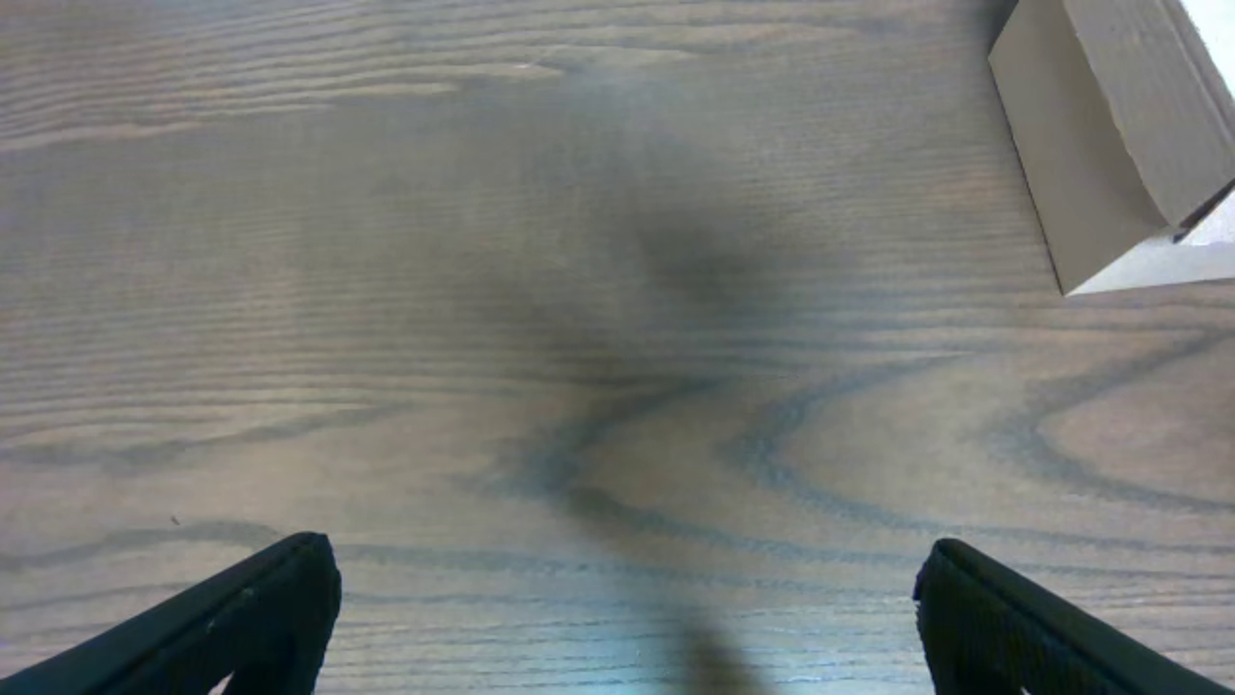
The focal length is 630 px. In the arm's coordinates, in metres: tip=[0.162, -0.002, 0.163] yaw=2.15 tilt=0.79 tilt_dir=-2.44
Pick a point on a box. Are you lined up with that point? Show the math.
Box: at (1112, 68)
Going straight down, the gripper lands at: (667, 564)
Error right in the picture ~ 0.167 m
Error up in the picture ~ 0.171 m
Picture right, in the arm's axes = (cos(yaw), sin(yaw)) = (cos(2.15), sin(2.15)) = (-0.547, 0.837)
Picture up, in the arm's axes = (-sin(yaw), cos(yaw)) = (-0.837, -0.547)
Move = error right * picture right + error up * picture up = 0.167 * (-0.547, 0.837) + 0.171 * (-0.837, -0.547) = (-0.234, 0.046) m
New position = tip + move = (0.162, -0.002) + (-0.234, 0.046) = (-0.072, 0.044) m
Length of the move = sqrt((-0.234)**2 + 0.046**2) = 0.238 m
Lined up (within 0.02 m)? 0.238 >= 0.02, so no
